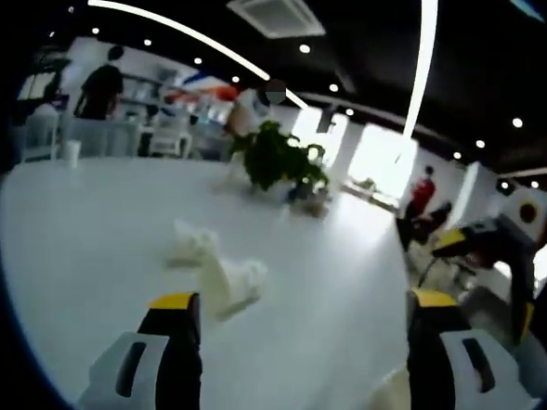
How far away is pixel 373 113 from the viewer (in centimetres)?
409.2

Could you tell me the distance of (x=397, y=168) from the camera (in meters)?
4.416

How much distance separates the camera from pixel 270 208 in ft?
2.349

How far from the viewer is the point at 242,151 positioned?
75.3cm

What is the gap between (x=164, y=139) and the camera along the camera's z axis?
2.356m

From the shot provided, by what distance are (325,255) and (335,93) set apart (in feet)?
16.724

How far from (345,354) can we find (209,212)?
452 mm

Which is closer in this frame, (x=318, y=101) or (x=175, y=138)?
(x=175, y=138)

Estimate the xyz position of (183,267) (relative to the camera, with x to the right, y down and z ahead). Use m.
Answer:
(-0.149, 0.099, 0.286)

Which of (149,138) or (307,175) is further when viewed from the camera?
(149,138)

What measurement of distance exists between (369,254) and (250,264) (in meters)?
0.453

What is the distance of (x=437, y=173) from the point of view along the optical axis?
384.2 cm

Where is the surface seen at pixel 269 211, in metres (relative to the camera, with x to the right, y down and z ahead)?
(-0.012, 0.020, 0.675)

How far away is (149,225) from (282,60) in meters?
4.517

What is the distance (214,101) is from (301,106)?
2.548m

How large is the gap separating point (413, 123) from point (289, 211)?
13.481 feet

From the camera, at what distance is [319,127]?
85.04 inches

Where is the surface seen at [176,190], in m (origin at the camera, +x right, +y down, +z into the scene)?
(-0.314, -0.047, 0.585)

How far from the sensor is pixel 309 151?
27.86 inches

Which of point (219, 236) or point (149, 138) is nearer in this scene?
point (219, 236)

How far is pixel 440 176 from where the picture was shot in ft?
12.472

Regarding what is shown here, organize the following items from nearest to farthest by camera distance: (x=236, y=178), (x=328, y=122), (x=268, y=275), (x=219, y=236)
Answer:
1. (x=268, y=275)
2. (x=219, y=236)
3. (x=236, y=178)
4. (x=328, y=122)

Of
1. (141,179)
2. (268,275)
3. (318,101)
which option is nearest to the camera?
(268,275)
